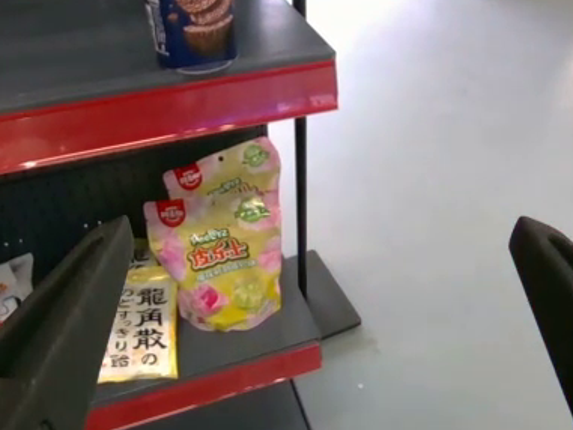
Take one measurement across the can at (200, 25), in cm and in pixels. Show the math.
Real span ≈ 6.1 cm
Endpoints: (150, 27), (233, 25)
Span in pixels = √((233 - 150)² + (27 - 25)²) = 83 px
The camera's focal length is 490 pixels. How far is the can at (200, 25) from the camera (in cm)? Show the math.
Distance = focal length × real span / span in pixels = 490 × 6.1 / 83 = 36.0 cm
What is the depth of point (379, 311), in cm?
136.8
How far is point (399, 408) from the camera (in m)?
1.179
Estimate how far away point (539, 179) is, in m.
1.767
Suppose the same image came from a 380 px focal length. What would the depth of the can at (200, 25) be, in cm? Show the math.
Distance = focal length × real span / span in pixels = 380 × 6.1 / 83 = 27.9 cm
